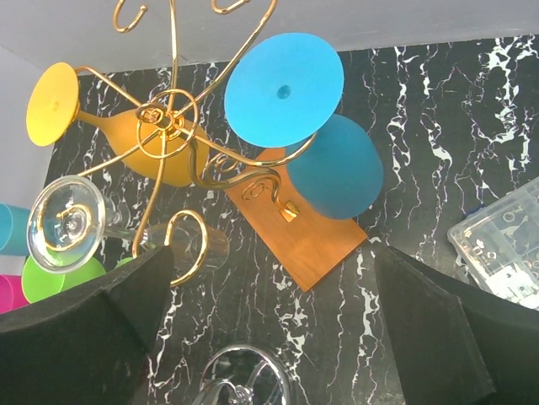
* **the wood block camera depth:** 0.527 metres
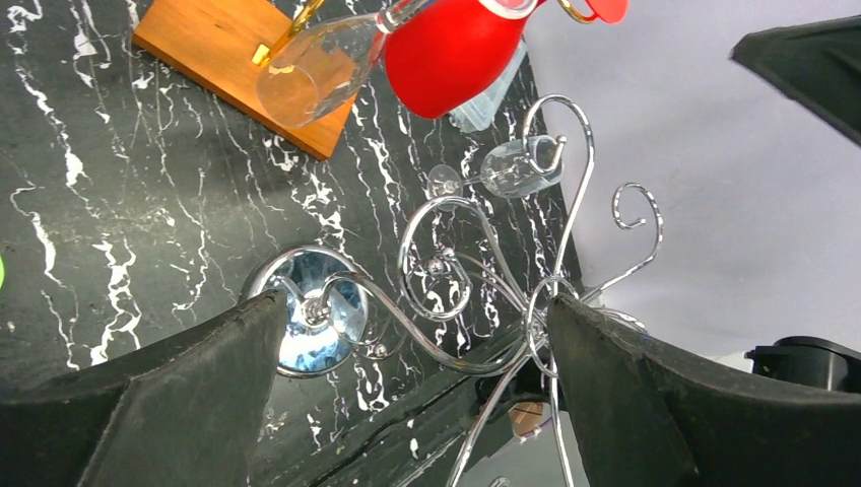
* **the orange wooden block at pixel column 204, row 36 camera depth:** 0.424 metres
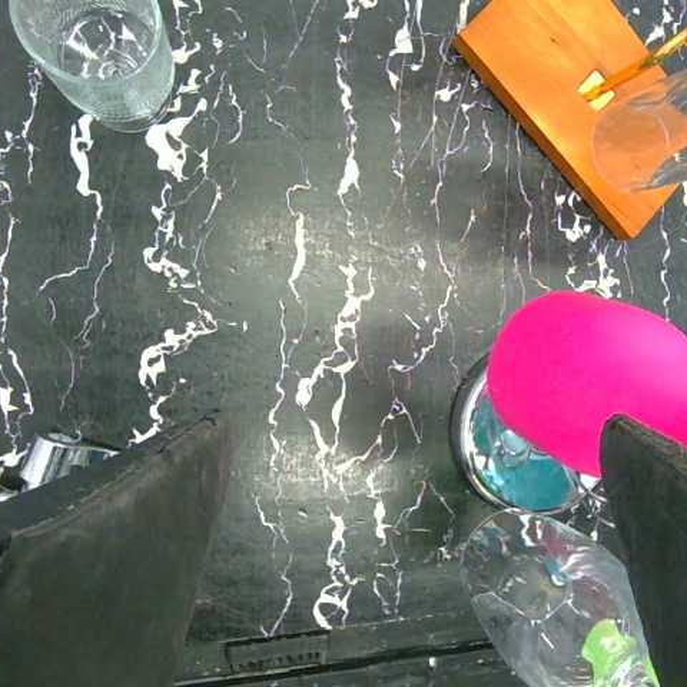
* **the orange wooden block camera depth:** 0.471 metres
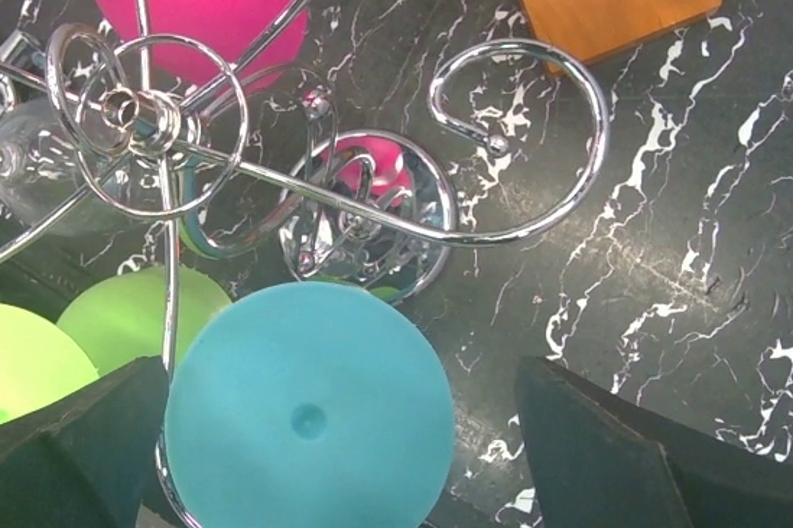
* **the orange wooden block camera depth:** 0.441 metres
